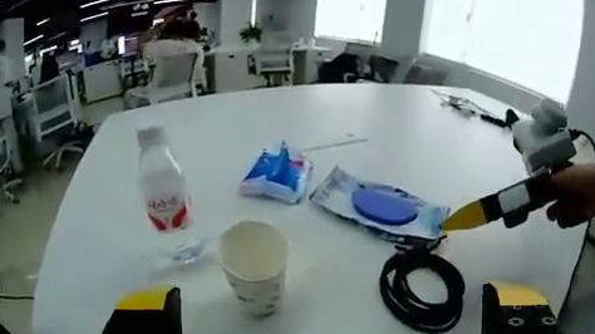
With only rightward moves allowed in the camera's view, which of the paper cup or the blue disc should be moved to close the gap between them? The paper cup.
Hooking the bottle at pixel 162,181 and towing it leftward across the picture would take it which way, away from the centre or toward the centre? Away from the centre.
With equal real widths, which would appear narrower in the image: the blue disc or the bottle at pixel 162,181? The blue disc.
If the gripper ignored the item closer to the image's top edge, which of the paper cup or the blue tissue pack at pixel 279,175 would it pick? The paper cup.
To make the bottle at pixel 162,181's bounding box enclose the blue tissue pack as well, do you extend it on the left or right side? Right.
In the camera's image, would moving the blue disc straight to the left head it toward the paper cup? Yes.
